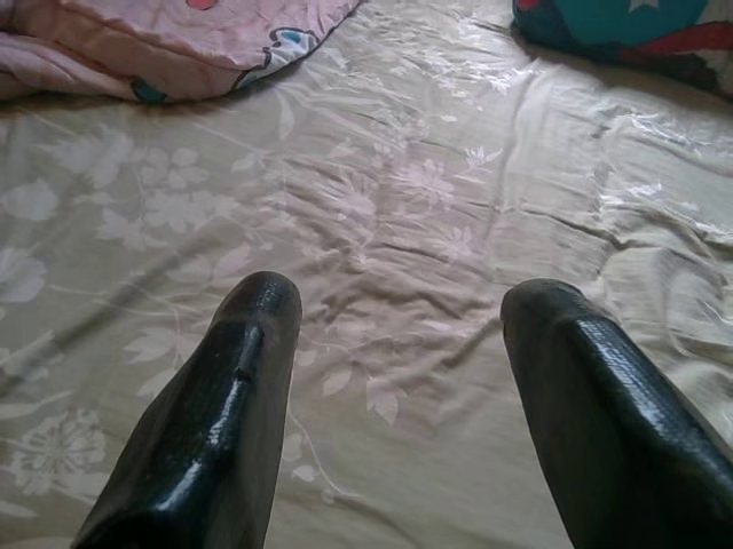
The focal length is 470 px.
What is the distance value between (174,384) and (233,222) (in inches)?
17.01

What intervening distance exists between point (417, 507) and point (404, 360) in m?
0.12

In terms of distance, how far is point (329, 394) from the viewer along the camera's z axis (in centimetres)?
37.9

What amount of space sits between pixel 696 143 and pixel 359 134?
58.7cm

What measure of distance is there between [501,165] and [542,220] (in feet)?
0.35

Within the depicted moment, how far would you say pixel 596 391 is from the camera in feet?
0.21

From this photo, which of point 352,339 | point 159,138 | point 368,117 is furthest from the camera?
point 368,117

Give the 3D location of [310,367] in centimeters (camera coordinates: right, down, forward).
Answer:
(-4.4, 7.8, 39.2)

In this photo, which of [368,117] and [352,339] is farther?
[368,117]

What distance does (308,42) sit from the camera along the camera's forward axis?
0.70 m

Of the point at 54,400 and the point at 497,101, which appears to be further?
the point at 497,101

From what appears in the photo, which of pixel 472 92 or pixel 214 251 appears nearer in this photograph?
pixel 214 251

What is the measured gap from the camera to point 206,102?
0.59 m

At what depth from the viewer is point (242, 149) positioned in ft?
1.81

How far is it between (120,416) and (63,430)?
0.121 ft

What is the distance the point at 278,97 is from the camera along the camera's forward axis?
2.083 feet

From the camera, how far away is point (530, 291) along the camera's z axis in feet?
0.31

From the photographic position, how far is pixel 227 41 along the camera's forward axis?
2.177ft

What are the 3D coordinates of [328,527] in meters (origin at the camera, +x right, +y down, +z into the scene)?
(-0.023, 0.174, 0.317)

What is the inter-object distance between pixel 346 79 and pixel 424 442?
21.84 inches

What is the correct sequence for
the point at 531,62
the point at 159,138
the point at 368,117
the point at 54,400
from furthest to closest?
the point at 531,62
the point at 368,117
the point at 159,138
the point at 54,400

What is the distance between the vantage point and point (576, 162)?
2.194ft

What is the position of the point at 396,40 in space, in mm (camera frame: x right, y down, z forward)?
(62, -422, 819)
